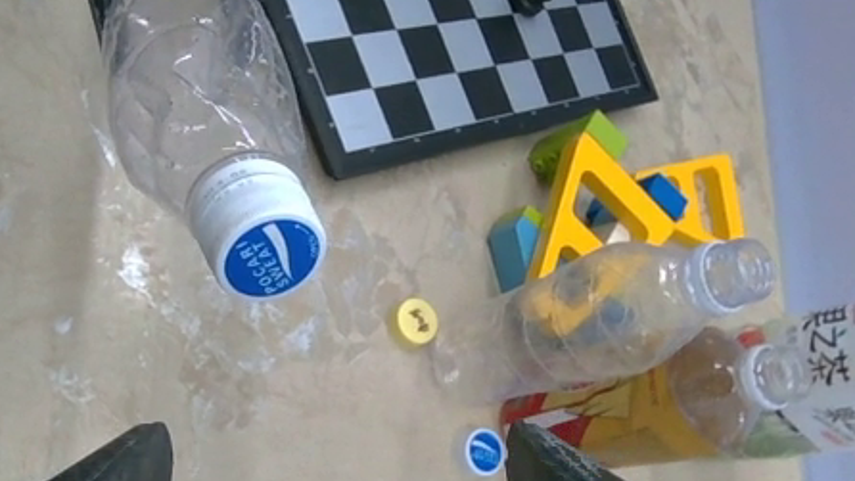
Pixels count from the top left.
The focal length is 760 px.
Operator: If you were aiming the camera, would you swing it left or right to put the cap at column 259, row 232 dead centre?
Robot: left
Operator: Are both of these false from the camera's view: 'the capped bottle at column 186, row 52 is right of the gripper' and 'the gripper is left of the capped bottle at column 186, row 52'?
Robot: yes
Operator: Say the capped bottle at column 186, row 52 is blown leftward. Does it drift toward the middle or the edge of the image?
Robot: the edge
